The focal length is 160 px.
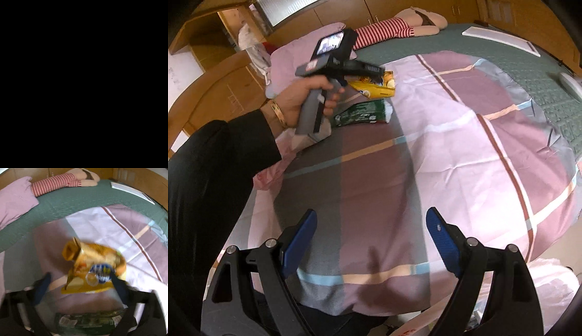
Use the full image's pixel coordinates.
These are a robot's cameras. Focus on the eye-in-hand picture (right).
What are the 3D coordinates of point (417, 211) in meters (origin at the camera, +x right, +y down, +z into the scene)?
(0.055, 0.055, 0.190)

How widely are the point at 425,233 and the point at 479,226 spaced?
0.233 ft

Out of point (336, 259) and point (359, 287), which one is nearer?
point (359, 287)

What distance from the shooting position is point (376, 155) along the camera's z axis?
0.885ft

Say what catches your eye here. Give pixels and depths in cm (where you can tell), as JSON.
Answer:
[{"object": "pink wrapper", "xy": [269, 178], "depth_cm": 30.3}, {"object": "white flat board", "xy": [502, 39]}, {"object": "white plastic bag", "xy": [545, 281]}, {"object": "green wrapper", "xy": [362, 113], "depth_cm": 31.2}, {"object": "paper cup", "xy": [313, 137]}]

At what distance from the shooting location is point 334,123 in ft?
1.165

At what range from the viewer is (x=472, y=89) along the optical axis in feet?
0.930

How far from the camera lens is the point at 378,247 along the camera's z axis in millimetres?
183

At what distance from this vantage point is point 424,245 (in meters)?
0.167

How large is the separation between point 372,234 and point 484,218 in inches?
5.84

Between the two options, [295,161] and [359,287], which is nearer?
[359,287]

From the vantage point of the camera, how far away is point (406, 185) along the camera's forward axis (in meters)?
0.218

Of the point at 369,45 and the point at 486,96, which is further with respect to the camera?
the point at 369,45

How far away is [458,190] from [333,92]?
25.6 cm

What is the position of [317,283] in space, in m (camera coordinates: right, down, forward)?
(-0.078, 0.165, 0.171)

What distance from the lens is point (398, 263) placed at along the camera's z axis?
0.537 feet

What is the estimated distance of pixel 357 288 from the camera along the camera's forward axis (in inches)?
6.32

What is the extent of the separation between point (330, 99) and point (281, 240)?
0.246 meters
